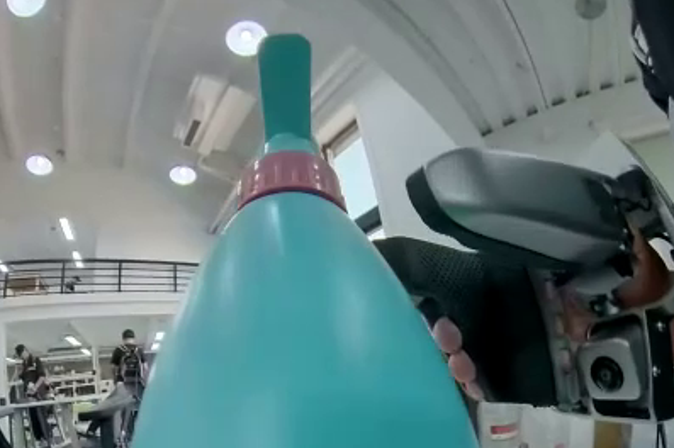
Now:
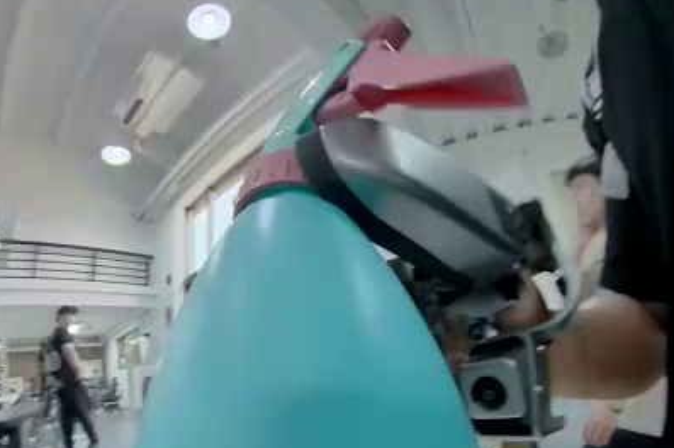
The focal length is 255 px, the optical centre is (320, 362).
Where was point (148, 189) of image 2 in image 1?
[218, 204]
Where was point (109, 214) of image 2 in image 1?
[186, 230]
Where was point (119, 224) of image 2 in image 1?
[195, 239]
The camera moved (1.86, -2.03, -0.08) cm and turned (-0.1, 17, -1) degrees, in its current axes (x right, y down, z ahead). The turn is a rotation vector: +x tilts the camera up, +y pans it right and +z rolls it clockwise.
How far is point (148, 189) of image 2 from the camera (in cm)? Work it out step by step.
Same point in image 1: (218, 204)
Lens distortion: too large to triangulate
Estimated depth: about 461.5 cm
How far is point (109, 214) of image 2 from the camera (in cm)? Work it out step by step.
Same point in image 1: (186, 230)
Lens distortion: too large to triangulate
Estimated depth: about 415.9 cm
